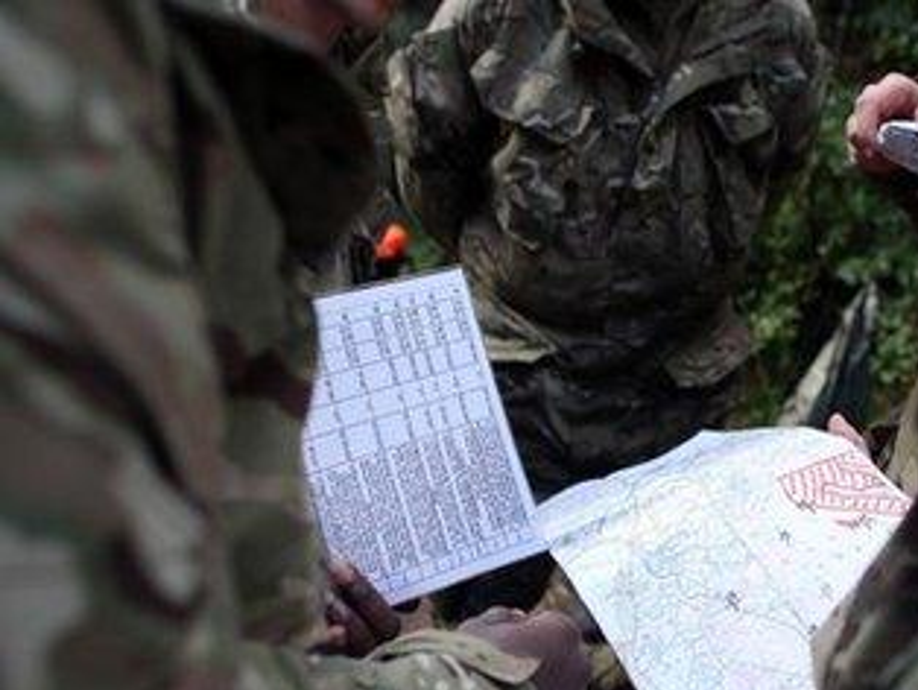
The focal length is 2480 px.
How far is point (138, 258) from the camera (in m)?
1.299
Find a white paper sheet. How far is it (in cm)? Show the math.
Location: (413, 440)
Opposite edges: (384, 285), (442, 586)
Apparent span = sqrt((442 - 384)^2 + (586 - 285)^2) = 307 px
True span: about 27.0 cm
Depth = focal length * true span / apparent span = 2480 * 27.0 / 307 = 218.1 cm
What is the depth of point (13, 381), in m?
1.257
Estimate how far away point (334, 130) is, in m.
1.475
